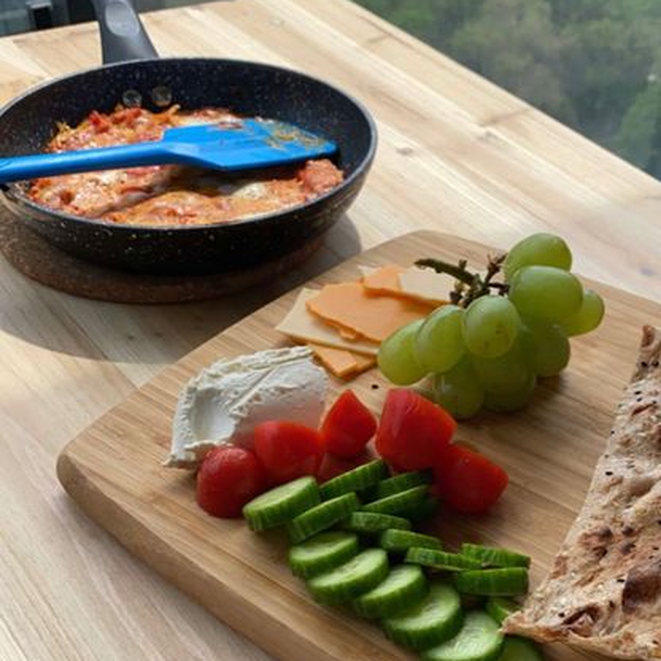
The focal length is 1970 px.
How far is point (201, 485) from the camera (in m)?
0.759
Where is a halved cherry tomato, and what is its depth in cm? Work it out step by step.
Location: (412, 429)
Endpoints: (402, 386), (421, 467)
Size in pixels = √((421 - 402)² + (467 - 386)²) = 83 px
Actual size ≈ 3.2 cm
Distance = focal length × actual size / size in pixels = 1970 × 3.2 / 83 = 76.0 cm
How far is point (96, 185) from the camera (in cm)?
94.2
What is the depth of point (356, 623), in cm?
71.6
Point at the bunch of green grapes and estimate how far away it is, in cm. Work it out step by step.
Location: (498, 332)
Endpoints: (398, 385), (579, 282)
Size in pixels = √((579 - 398)² + (385 - 282)²) = 208 px
Actual size ≈ 8.7 cm
Distance = focal length × actual size / size in pixels = 1970 × 8.7 / 208 = 82.4 cm
